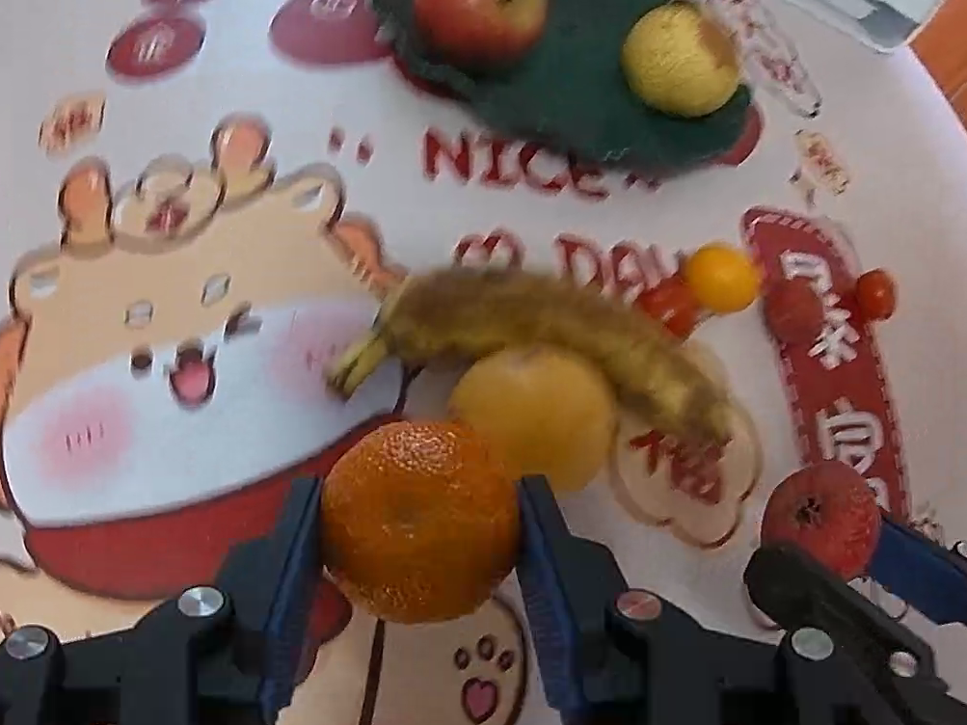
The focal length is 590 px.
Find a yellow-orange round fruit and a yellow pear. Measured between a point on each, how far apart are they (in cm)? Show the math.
Yellow-orange round fruit: at (535, 414), depth ≈ 17.5 cm
Yellow pear: at (682, 62), depth ≈ 26.4 cm
Difference across the image ≈ 19.9 cm
Depth difference = 26.4 - 17.5 = 8.9 cm
Distance = sqrt(difference across the image^2 + depth difference^2) = sqrt(19.9^2 + 8.9^2) = 21.8 cm
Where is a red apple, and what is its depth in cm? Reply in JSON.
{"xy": [479, 4], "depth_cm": 24.5}
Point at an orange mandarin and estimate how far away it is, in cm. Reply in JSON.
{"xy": [421, 522], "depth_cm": 10.1}
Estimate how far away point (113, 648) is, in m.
0.071
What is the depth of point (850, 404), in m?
0.252
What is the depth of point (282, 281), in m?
0.229
